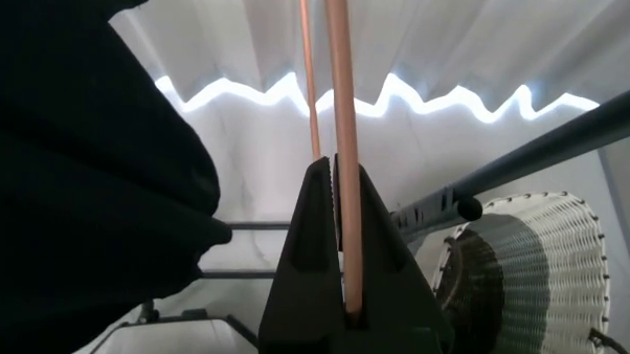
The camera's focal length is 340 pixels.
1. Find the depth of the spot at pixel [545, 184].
The spot at pixel [545, 184] sits about 117.8 centimeters away.
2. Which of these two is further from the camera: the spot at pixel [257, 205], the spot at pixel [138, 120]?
Looks like the spot at pixel [257, 205].
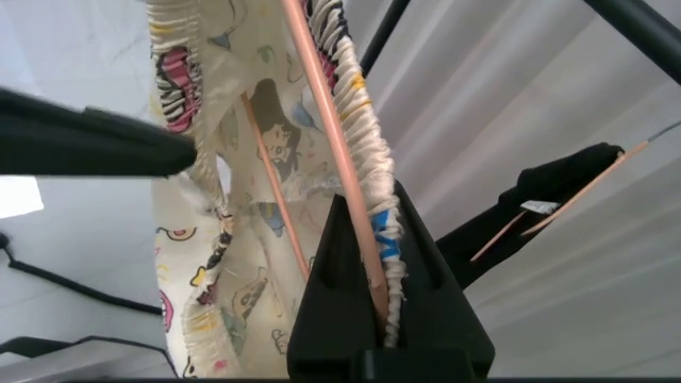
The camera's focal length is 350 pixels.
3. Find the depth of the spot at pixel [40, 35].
The spot at pixel [40, 35] sits about 129.9 centimeters away.
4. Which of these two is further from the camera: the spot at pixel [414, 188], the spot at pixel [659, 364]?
Looks like the spot at pixel [414, 188].
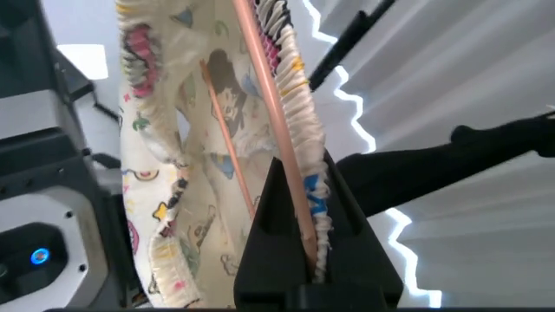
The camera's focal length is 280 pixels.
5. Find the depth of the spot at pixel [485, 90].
The spot at pixel [485, 90] sits about 88.7 centimeters away.
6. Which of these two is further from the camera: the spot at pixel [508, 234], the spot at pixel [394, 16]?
Looks like the spot at pixel [394, 16].
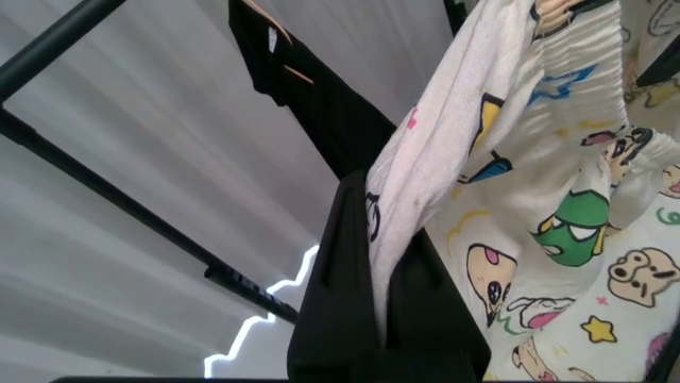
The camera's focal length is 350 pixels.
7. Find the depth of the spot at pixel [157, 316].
The spot at pixel [157, 316] sits about 120.0 centimeters away.
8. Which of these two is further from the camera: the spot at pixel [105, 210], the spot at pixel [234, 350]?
Looks like the spot at pixel [234, 350].
